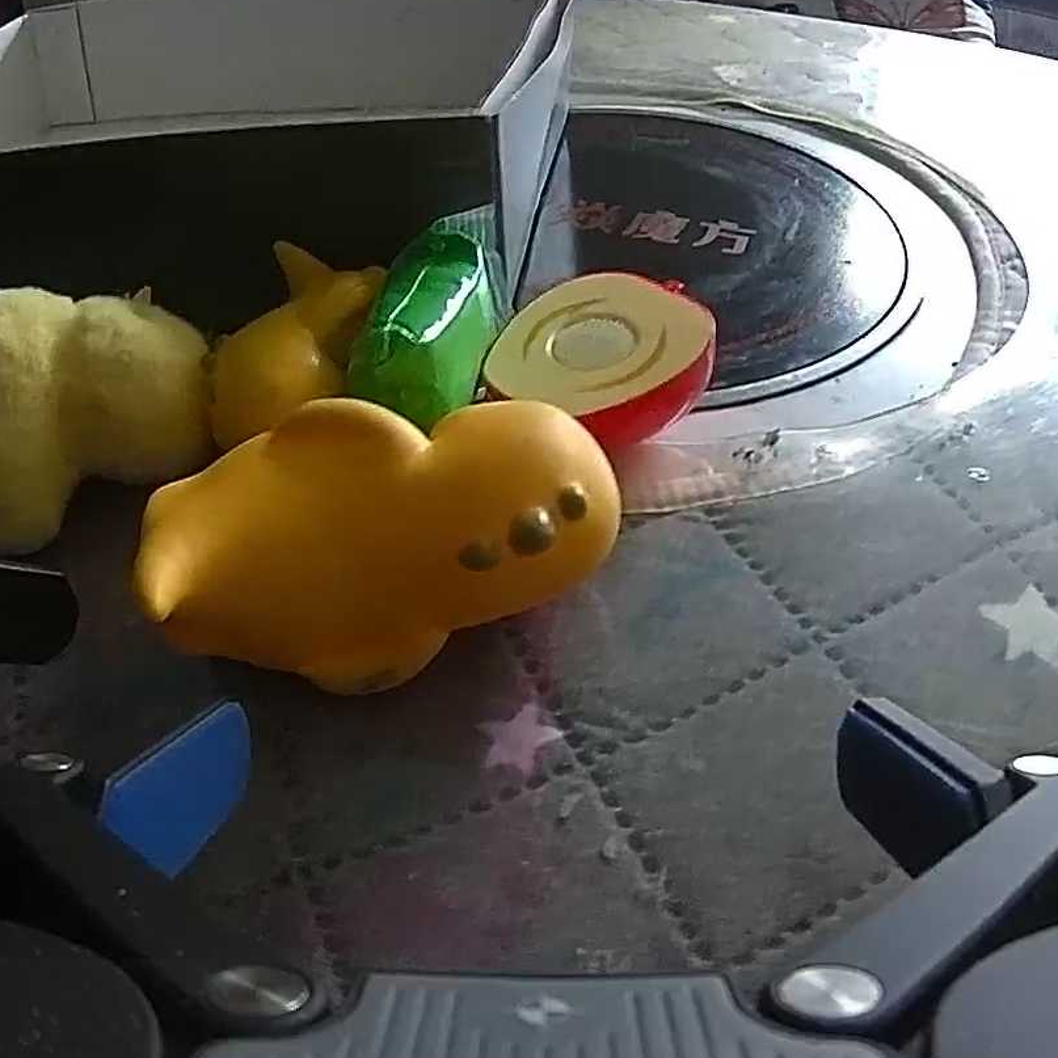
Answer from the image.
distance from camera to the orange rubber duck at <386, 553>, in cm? 17.1 cm
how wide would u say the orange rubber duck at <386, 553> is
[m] 0.052 m
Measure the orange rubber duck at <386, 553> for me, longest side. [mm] 87 mm
